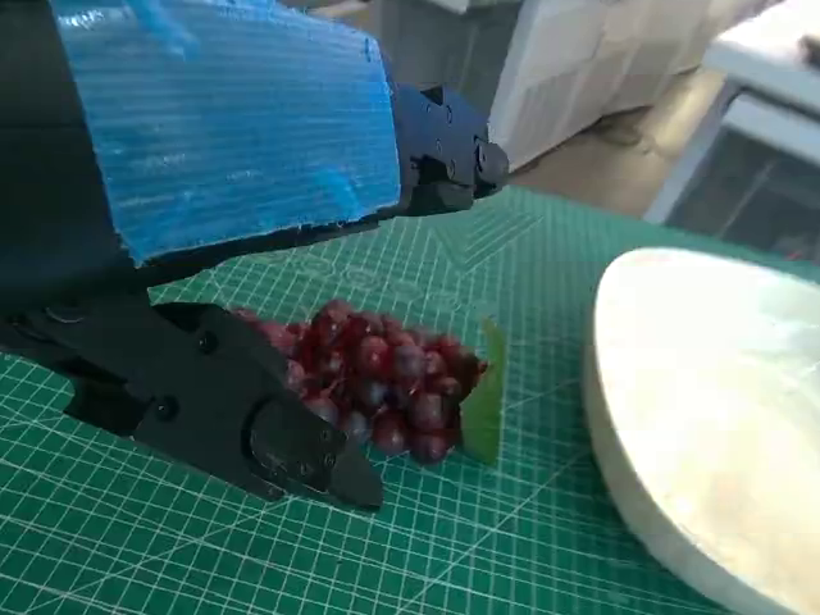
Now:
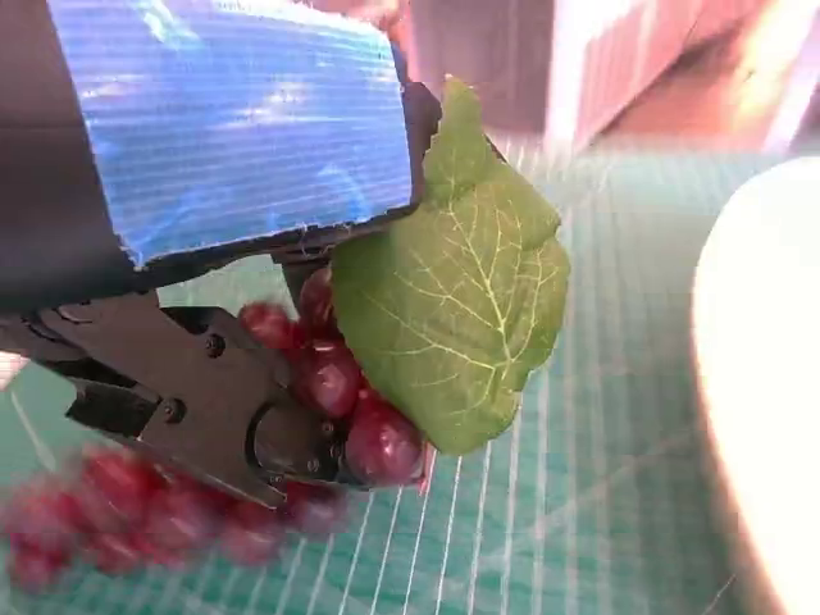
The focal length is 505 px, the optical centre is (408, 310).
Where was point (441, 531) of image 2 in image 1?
hidden
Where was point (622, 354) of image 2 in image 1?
[534, 344]
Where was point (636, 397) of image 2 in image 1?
[539, 369]
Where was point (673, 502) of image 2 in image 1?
[552, 425]
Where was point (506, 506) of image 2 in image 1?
hidden
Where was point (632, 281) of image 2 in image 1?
[545, 302]
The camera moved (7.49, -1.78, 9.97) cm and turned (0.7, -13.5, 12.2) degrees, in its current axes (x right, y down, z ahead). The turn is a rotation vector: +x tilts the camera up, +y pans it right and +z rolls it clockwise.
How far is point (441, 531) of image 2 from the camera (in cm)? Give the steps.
Match in image 1: hidden, so can't triangulate
Estimated depth: about 15.9 cm
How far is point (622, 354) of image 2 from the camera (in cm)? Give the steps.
Match in image 1: (534, 344)
Lens distortion: small
Corrected for the turn = (534, 344) rotated by (-0.7, 13.5, -12.2) degrees = (676, 310)
Disparity in x = 676 - 622 = 54 px
Pixels from centre = 676 - 408 = 268 px
Depth = (focal length * move right - pixels from centre * move ahead) / disparity = (505 * 7.49 - 268 * 9.97) / 54 = (3782.45 - 2671.96) / 54 = 1110.49 / 54 = 20.6 cm
